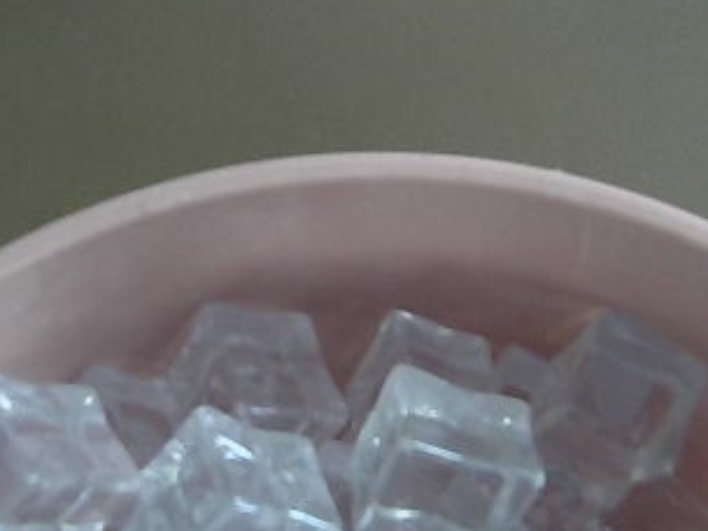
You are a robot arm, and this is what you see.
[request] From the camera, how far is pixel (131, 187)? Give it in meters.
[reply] That's 0.234 meters.
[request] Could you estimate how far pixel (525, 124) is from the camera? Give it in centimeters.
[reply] 23.9 centimeters.
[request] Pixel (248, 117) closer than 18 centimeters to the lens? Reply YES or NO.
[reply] NO
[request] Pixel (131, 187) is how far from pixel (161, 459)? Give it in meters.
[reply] Approximately 0.079 meters.
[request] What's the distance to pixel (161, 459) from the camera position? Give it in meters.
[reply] 0.175 meters, roughly.
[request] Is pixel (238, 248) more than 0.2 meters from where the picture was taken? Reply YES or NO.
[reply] NO
